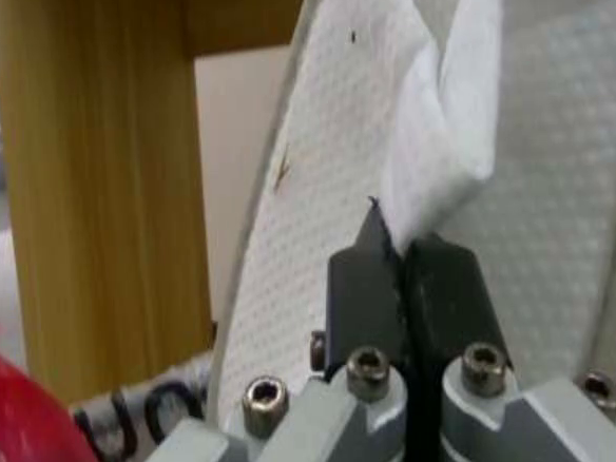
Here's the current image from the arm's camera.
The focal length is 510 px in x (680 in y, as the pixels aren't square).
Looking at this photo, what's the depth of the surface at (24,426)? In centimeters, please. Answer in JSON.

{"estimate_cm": 17.0}

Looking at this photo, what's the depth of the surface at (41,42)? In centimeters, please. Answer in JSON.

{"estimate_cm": 72.8}

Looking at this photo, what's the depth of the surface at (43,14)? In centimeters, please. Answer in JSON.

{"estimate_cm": 72.9}

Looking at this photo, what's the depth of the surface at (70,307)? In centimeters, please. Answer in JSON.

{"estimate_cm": 77.0}

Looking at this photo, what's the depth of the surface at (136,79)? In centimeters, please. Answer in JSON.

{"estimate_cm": 87.6}

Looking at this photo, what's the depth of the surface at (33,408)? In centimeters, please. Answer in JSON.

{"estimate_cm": 17.5}

